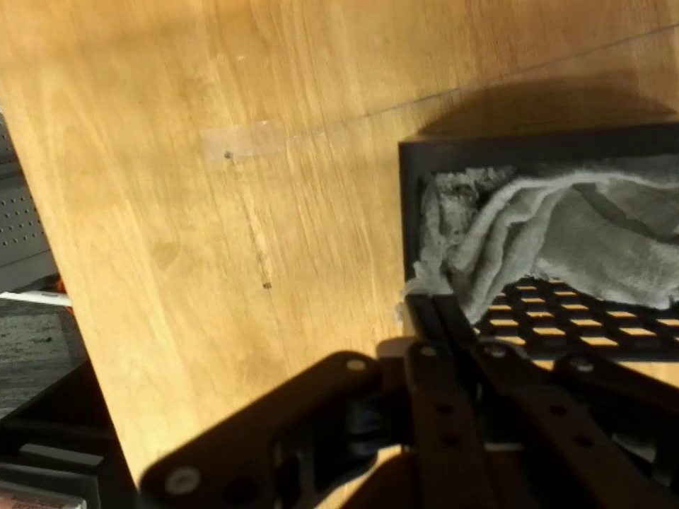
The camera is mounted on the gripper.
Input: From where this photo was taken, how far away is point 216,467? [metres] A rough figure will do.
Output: about 0.09 m
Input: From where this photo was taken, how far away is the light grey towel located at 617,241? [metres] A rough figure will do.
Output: about 0.22 m
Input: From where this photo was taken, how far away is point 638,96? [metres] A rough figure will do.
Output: about 0.27 m
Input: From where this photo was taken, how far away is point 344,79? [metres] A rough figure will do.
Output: about 0.30 m
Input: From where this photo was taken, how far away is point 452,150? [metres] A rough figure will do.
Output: about 0.17 m
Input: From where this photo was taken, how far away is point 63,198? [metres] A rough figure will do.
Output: about 0.35 m
